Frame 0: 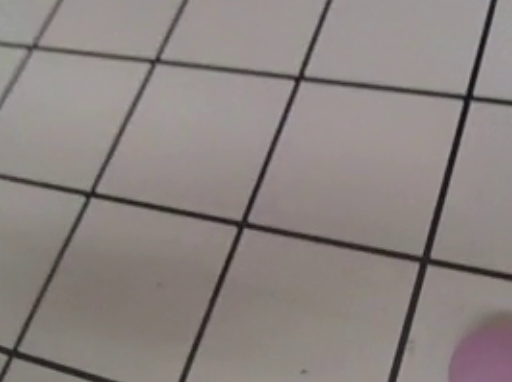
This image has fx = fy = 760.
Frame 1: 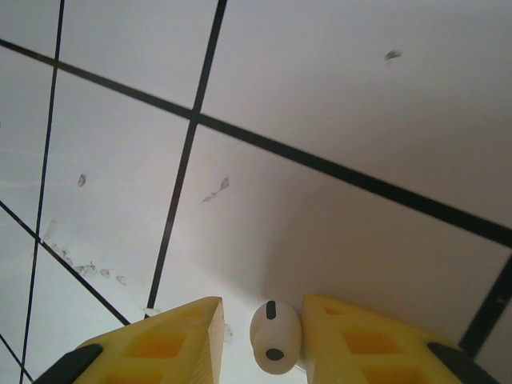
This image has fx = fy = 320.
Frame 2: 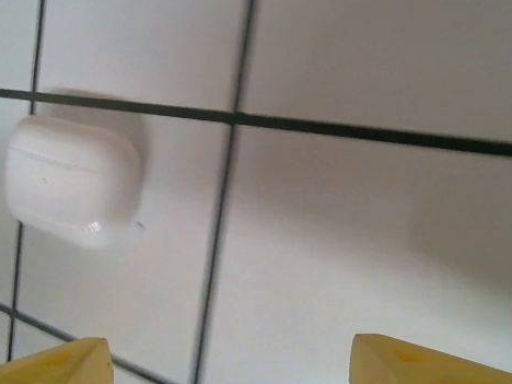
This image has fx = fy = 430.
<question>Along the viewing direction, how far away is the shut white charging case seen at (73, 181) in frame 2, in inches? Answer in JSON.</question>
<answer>{"value_in": 6.1}</answer>
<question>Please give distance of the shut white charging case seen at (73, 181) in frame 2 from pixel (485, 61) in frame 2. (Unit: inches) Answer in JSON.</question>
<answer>{"value_in": 5.3}</answer>
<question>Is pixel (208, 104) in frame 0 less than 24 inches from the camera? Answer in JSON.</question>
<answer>{"value": true}</answer>
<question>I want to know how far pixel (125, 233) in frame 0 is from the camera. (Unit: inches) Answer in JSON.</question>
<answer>{"value_in": 16.9}</answer>
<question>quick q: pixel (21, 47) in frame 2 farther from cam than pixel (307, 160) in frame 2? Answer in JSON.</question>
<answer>{"value": true}</answer>
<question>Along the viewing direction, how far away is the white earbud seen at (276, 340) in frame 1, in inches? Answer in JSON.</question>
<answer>{"value_in": 3.4}</answer>
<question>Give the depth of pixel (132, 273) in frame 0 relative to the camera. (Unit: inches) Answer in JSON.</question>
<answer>{"value_in": 16.3}</answer>
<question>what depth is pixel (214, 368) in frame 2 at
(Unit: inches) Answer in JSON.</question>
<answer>{"value_in": 5.9}</answer>
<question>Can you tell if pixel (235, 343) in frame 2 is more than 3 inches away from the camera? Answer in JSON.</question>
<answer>{"value": true}</answer>
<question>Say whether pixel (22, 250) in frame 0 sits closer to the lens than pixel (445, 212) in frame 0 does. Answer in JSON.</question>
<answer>{"value": false}</answer>
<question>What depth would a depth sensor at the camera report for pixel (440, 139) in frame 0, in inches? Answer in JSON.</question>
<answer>{"value_in": 15.9}</answer>
